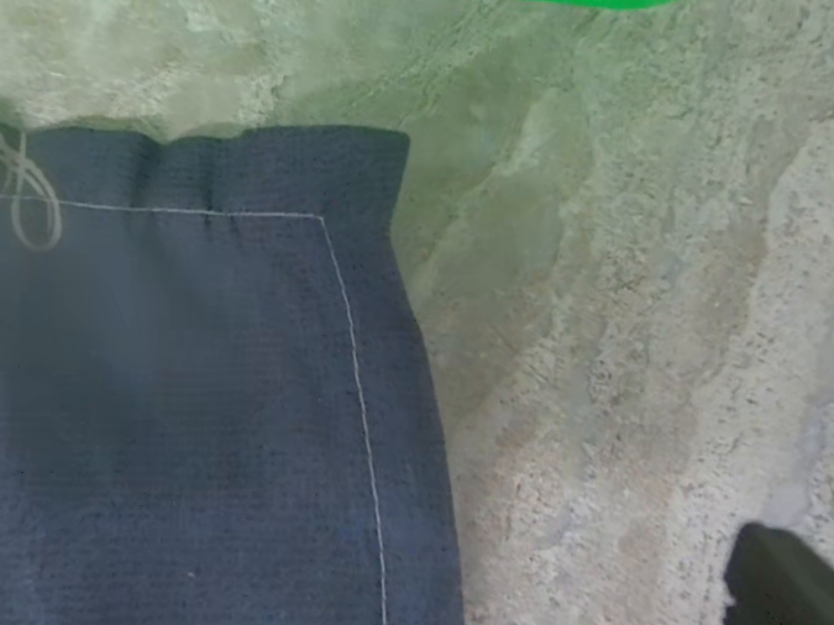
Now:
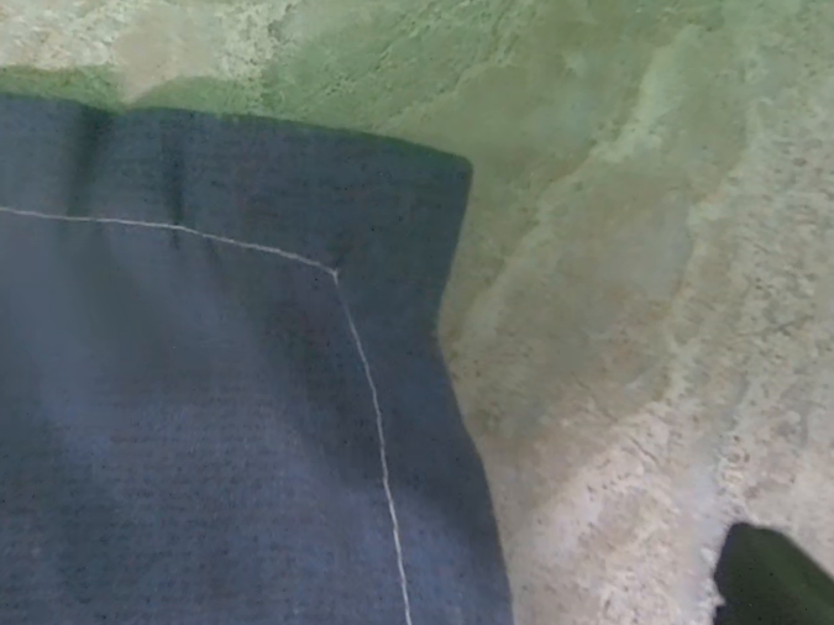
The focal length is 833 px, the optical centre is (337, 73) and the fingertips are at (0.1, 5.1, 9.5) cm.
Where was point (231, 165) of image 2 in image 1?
[250, 160]
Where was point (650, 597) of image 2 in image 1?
[549, 480]
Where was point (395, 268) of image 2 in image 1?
[363, 204]
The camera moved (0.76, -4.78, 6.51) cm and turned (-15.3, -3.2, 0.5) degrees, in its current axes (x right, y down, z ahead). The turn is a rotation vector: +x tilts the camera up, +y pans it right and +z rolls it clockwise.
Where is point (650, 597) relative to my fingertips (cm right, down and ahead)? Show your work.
Match in image 1: (549, 480)
Lens distortion: small
Corrected for the turn = (549, 480) rotated by (15.3, 3.2, -0.5) degrees = (581, 233)
Parallax in y = 233 - 597 = -364 px
Pixels from centre = 233 - 73 = 160 px
Depth = (focal length · move down - pixels from centre · move ahead) / parallax = (833 · (-4.78) - 160 · 6.51) / (-364) = (-3981.74 - 1041.6) / (-364) = -5023.34 / (-364) = 13.8 cm
Right of the camera ≈ 5.2 cm
Down from the camera ≈ 8.1 cm
From the fingertips = (right, down, depth) - fingertips = (5.2, 8.1, 13.8) - (0.1, 5.1, 9.5) = (5.1, 3.0, 4.3) cm
Would closing now pinch that exact spot? no
